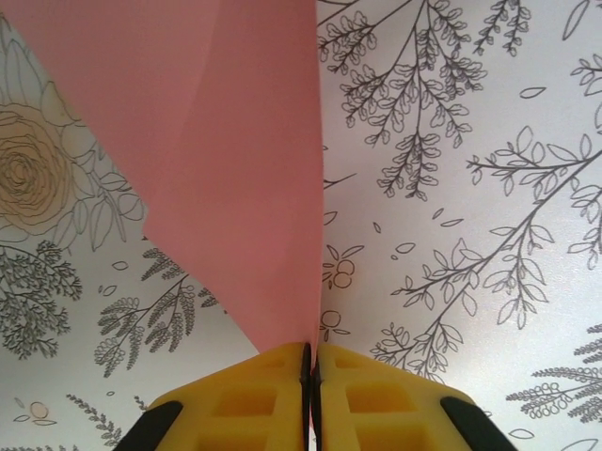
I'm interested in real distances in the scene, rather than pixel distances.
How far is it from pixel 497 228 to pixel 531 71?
1.58 inches

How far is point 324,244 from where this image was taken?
107 millimetres

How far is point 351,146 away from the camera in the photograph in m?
0.101

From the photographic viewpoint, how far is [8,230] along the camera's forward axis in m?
0.127

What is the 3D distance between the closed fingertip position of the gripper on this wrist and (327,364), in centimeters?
1.8

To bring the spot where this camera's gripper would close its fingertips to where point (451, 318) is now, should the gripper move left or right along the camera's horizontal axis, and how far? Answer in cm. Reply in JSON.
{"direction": "right", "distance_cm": 4.0}

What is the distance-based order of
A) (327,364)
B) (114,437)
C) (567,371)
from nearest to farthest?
(327,364), (567,371), (114,437)

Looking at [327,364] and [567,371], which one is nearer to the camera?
[327,364]

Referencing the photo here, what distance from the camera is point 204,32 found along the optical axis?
0.336 feet

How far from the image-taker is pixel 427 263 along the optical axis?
103mm

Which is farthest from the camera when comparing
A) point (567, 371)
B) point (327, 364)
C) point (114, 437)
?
point (114, 437)

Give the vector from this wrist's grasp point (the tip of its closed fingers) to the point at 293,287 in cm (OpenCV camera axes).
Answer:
(-0.5, -1.6, 1.7)

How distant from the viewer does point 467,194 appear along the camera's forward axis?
98 millimetres

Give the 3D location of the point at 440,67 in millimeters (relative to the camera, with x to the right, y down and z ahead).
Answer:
(35, -41, 94)

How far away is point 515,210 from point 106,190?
0.122 meters

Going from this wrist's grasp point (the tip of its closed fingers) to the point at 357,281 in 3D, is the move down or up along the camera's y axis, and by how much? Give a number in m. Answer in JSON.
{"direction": "up", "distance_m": 0.018}

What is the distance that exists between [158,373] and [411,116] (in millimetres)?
116

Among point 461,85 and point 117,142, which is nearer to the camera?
point 461,85

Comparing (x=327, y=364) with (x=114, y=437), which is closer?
(x=327, y=364)

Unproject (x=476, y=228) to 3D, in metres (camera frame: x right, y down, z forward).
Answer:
(0.047, 0.001, 0.099)

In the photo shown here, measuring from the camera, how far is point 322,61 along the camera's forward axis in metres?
0.098

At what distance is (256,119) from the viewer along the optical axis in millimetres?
104

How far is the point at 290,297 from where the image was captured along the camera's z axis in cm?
11.2

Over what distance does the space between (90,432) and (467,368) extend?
136 mm

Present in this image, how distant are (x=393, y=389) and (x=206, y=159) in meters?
0.080

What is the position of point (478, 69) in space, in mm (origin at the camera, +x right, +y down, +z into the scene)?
(44, -40, 92)

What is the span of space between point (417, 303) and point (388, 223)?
0.025 metres
